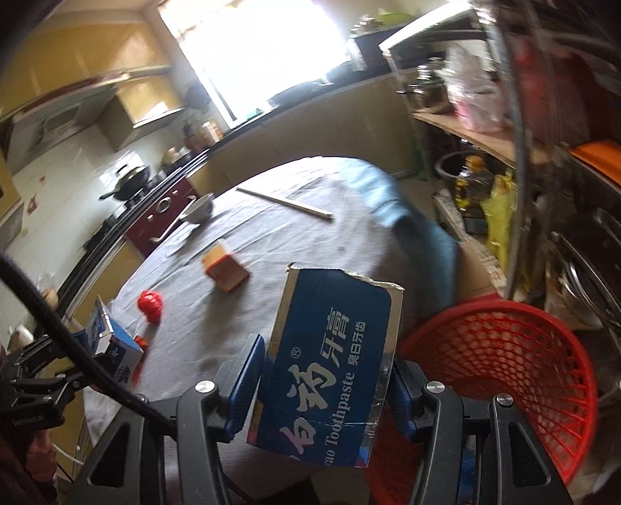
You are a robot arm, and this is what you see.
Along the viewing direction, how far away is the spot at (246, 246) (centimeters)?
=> 42.8 cm
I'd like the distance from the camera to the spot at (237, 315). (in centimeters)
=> 29.6 cm
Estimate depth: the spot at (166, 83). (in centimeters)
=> 154.2 cm
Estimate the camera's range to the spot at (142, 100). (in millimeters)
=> 1287 mm
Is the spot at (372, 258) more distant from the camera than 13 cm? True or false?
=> true
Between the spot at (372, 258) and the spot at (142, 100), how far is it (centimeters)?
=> 205.6 cm
